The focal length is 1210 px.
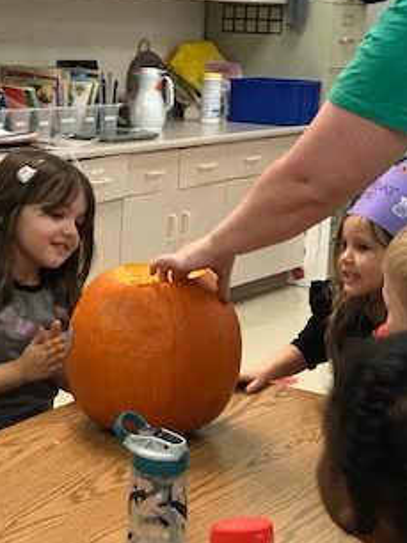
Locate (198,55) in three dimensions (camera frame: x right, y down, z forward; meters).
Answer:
(-0.03, -1.12, 6.32)

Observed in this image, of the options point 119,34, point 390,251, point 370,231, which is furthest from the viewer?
point 119,34

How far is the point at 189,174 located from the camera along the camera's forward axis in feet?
17.5

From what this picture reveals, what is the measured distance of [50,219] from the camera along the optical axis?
2287mm

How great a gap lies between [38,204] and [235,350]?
0.53 meters

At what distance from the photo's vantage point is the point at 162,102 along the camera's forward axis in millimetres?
5552

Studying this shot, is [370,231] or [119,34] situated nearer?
[370,231]

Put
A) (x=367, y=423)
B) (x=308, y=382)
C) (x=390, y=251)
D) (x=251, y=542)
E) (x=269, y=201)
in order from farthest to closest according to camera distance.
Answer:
(x=308, y=382) → (x=269, y=201) → (x=390, y=251) → (x=251, y=542) → (x=367, y=423)

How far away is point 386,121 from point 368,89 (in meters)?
0.05

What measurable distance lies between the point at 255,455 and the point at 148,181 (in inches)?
127

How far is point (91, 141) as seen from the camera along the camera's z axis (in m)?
4.91

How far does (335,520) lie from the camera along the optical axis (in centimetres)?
100

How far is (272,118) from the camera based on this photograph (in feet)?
20.1

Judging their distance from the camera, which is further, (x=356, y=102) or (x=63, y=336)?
(x=63, y=336)

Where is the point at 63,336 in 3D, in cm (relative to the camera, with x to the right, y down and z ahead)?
(-25, 11, 211)

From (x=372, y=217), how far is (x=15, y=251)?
0.67 meters

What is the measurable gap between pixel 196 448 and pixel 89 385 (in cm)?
20

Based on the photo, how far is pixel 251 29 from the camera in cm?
645

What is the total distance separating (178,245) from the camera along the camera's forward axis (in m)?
5.35

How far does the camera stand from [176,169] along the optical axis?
5243 mm

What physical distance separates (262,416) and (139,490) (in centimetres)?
64

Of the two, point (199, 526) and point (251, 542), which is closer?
point (251, 542)

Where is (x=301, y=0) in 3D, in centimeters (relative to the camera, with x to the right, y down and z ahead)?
(50, -138, 625)
